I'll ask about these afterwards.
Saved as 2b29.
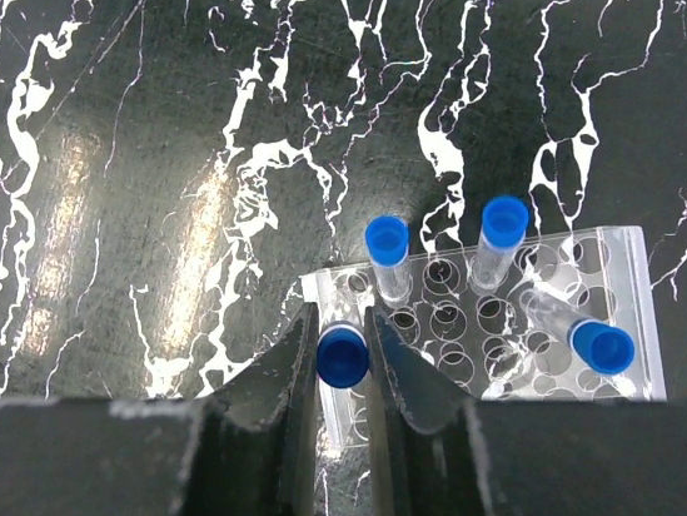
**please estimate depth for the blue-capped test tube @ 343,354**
I'd estimate 4.6 in.

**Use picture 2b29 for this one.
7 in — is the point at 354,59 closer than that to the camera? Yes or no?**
no

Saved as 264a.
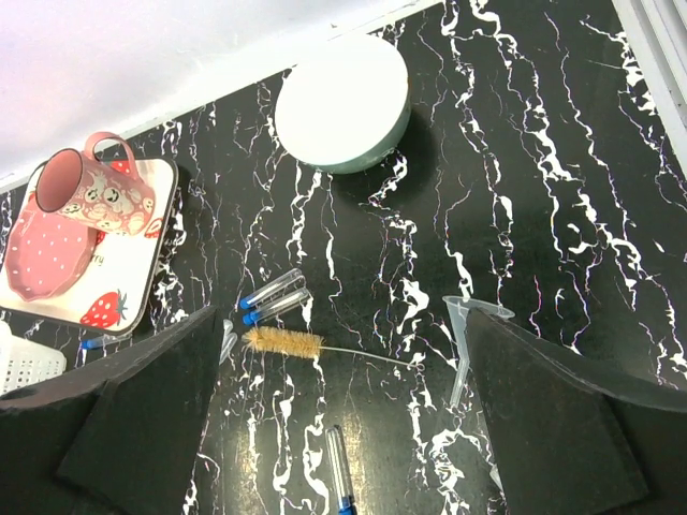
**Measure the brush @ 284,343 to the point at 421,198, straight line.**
I get 8.6 in.

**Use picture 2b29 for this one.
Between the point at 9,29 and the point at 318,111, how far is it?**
approx 7.0 in

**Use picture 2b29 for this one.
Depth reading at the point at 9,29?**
The point at 9,29 sits about 10.3 in away.

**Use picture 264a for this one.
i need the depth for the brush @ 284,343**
18.3 in or so.

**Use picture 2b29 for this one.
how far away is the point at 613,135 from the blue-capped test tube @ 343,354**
Best guess: 6.8 in.

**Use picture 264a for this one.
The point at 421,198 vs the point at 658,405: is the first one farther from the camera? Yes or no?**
yes

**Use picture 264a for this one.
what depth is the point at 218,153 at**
Roughly 23.5 in.

